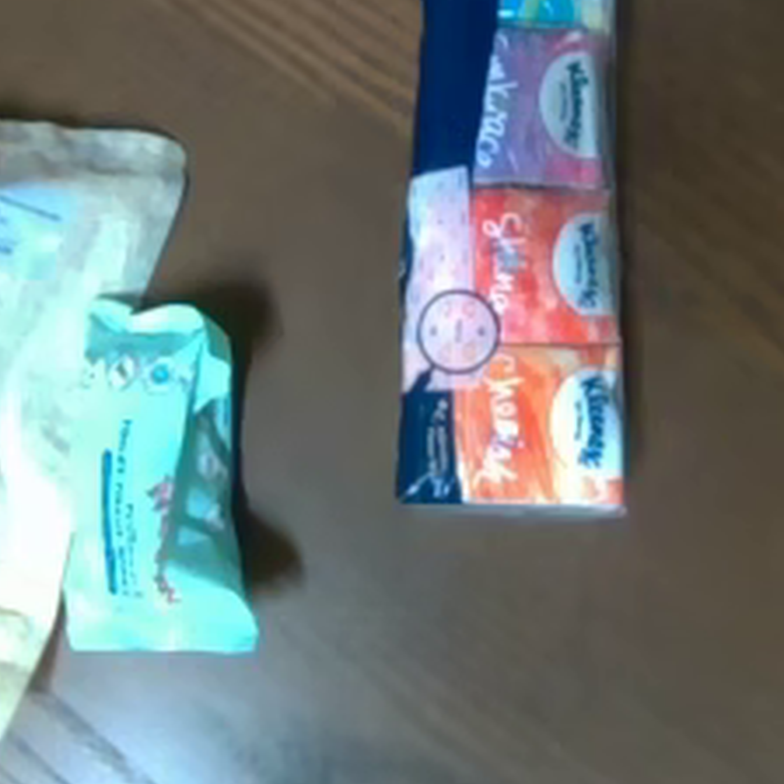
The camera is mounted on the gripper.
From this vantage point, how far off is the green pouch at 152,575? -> 38.1 centimeters
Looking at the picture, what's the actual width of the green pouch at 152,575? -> 5.3 centimeters
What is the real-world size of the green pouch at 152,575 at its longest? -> 11.7 centimeters
